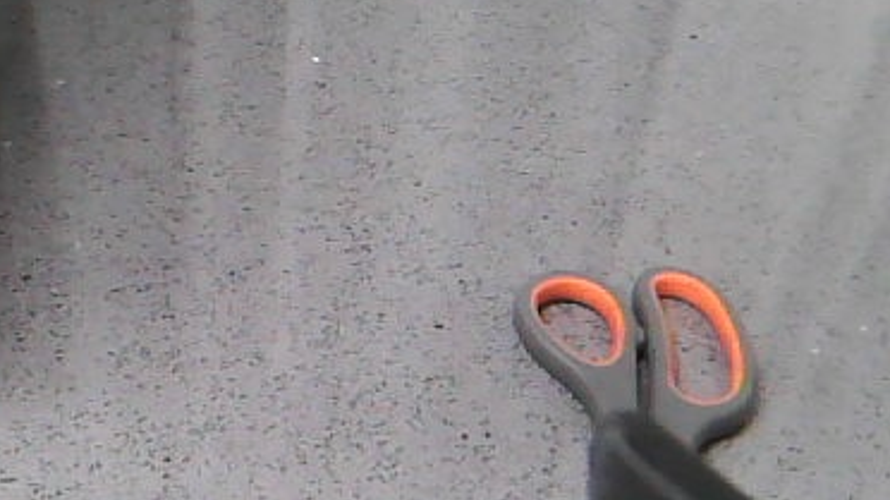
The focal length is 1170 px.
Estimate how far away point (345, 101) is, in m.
0.52
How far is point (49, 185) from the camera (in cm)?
46.2
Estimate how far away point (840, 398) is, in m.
0.39
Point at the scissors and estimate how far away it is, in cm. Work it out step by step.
Pixel: (632, 376)
Opposite edges: (541, 366), (749, 356)
Size in the image = sqrt((749 - 541)**2 + (366 - 356)**2) = 208 px
Actual size ~ 6.8 cm
Distance = focal length * actual size / size in the image = 1170 * 6.8 / 208 = 38.2 cm
